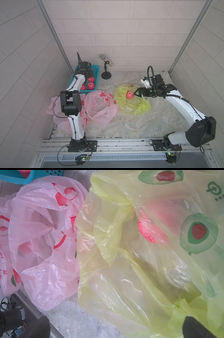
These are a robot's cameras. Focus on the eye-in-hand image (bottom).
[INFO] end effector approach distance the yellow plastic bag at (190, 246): 7.0 centimeters
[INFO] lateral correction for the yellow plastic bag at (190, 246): Right
